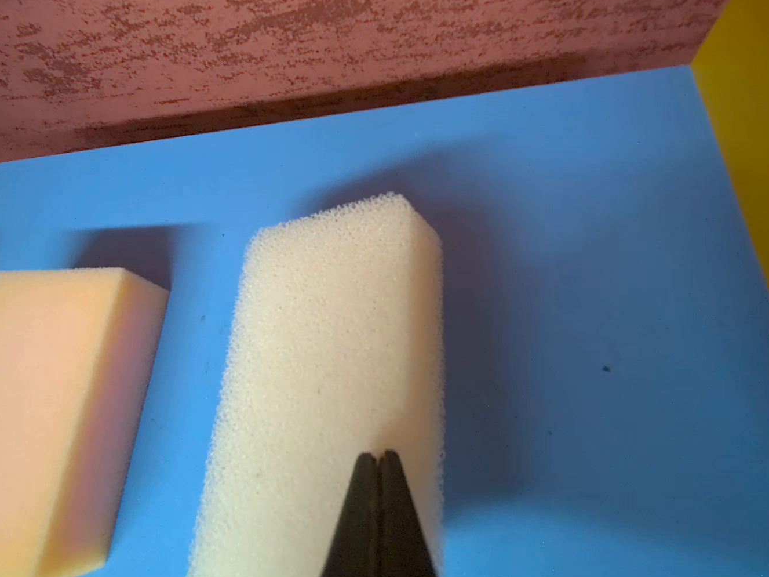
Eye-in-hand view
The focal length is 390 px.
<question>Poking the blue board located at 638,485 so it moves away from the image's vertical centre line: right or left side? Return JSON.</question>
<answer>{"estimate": "left"}</answer>
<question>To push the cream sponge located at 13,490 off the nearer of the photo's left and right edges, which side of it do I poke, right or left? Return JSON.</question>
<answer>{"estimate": "right"}</answer>
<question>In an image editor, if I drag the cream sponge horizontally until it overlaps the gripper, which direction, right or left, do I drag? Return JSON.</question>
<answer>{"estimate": "right"}</answer>
